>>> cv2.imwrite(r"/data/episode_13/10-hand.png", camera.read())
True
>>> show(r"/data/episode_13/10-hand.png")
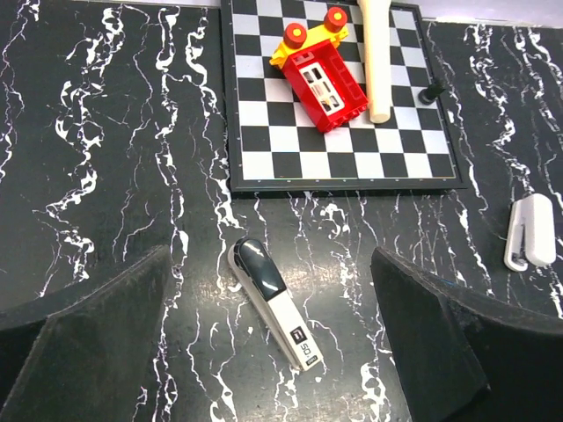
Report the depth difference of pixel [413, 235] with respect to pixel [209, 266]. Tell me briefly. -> About 2.4 inches further away.
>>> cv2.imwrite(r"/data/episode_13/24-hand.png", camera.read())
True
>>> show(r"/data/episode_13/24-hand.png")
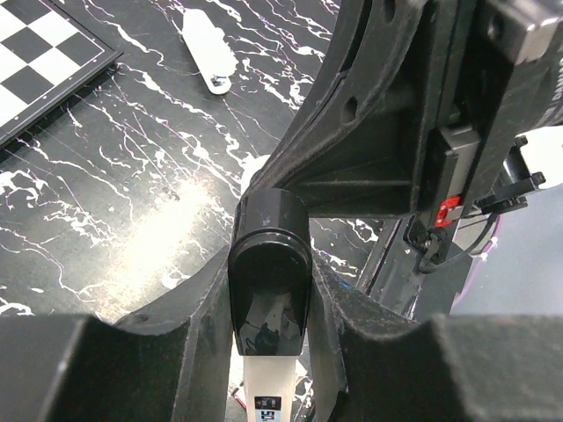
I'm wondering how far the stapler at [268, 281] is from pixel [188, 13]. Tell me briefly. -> Looks like 17.2 inches.
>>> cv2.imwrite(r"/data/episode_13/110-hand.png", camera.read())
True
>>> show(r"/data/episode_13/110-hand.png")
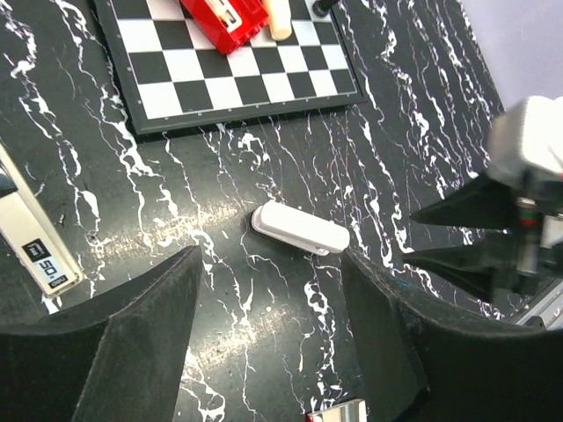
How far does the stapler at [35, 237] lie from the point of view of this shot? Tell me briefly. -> Somewhere near 10.2 inches.
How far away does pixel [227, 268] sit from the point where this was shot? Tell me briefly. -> It's about 14.5 inches away.
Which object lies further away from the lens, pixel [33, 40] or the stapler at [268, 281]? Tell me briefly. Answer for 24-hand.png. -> Pixel [33, 40], it's more distant.
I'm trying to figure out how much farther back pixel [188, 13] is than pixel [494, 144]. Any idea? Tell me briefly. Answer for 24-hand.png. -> Roughly 12.5 inches farther from the camera.
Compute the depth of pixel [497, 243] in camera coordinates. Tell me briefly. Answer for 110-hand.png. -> Somewhere near 8.3 inches.
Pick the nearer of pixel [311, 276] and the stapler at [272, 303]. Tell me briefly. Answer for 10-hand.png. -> The stapler at [272, 303], by the look of it.
